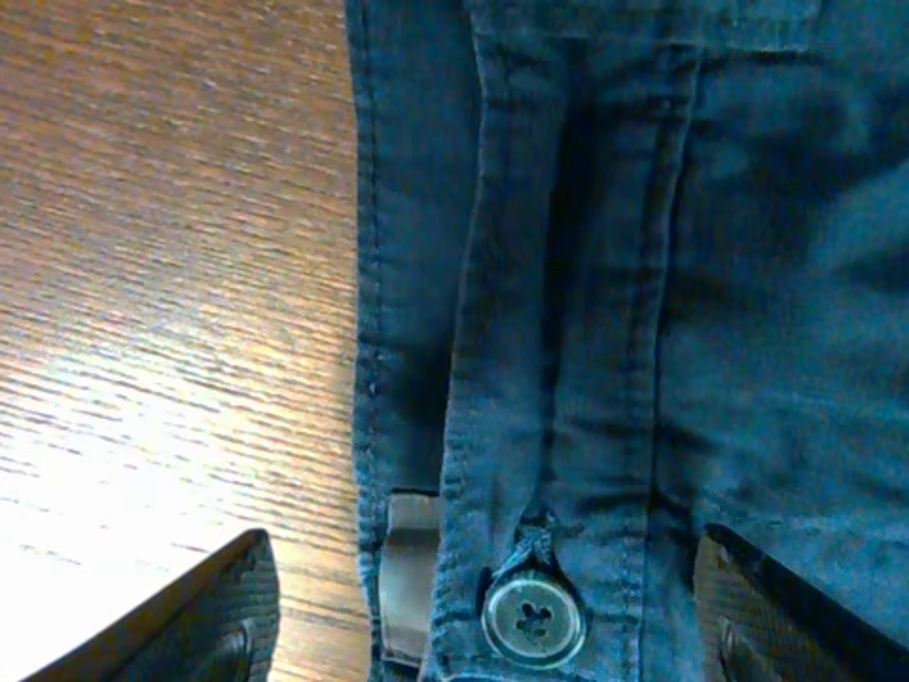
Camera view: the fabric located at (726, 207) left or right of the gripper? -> Going by the photo, right.
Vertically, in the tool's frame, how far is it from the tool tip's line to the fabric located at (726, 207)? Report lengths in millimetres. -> I'd say 49 mm up.
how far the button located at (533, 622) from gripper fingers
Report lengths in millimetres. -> 24 mm in a straight line.
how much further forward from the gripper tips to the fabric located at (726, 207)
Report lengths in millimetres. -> 23 mm from the fingertips.
